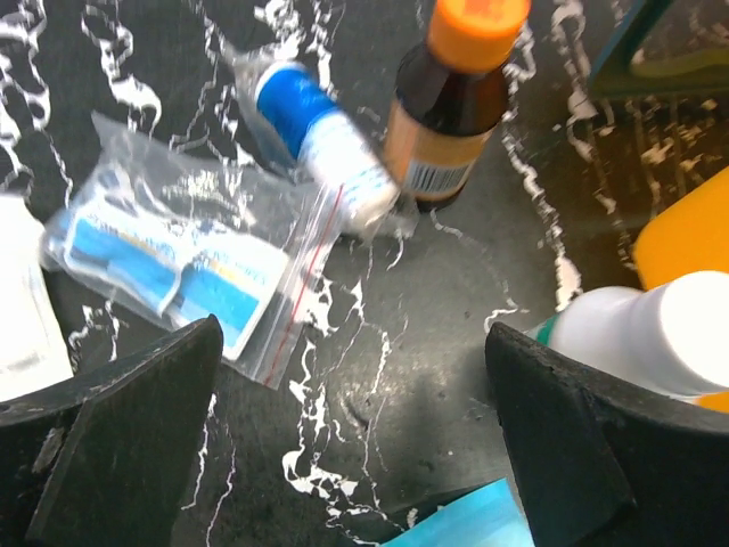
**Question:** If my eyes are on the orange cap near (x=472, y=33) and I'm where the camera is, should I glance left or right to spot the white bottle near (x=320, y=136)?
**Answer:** left

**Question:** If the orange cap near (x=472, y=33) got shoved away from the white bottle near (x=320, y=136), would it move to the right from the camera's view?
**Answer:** yes

